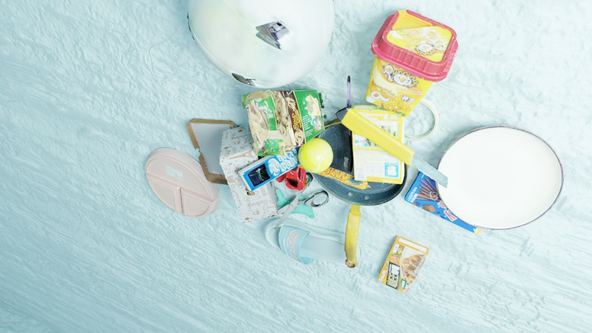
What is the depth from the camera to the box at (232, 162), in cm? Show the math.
Edge pixels: (210, 119), (256, 220)
Actual size across the view ≈ 24.6 cm
Apparent size = sqrt((256 - 210)^2 + (220 - 119)^2) = 111 px
Focal length ≈ 420 px
Depth = focal length * actual size / apparent size = 420 * 24.6 / 111 = 93.1 cm
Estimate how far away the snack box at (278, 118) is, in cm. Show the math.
Edge pixels: (248, 122), (323, 122)
Actual size across the view ≈ 13.9 cm
Apparent size = 323 - 248 = 75 px
Depth = focal length * actual size / apparent size = 420 * 13.9 / 75 = 77.8 cm
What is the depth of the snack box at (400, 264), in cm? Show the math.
Edge pixels: (413, 241), (392, 287)
Actual size across the view ≈ 11.5 cm
Apparent size = sqrt((413 - 392)^2 + (287 - 241)^2) = 51 px
Depth = focal length * actual size / apparent size = 420 * 11.5 / 51 = 94.7 cm
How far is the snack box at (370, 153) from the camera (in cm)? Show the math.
Edge pixels: (377, 106), (377, 182)
Actual size across the view ≈ 13.3 cm
Apparent size = 182 - 106 = 76 px
Depth = focal length * actual size / apparent size = 420 * 13.3 / 76 = 73.5 cm
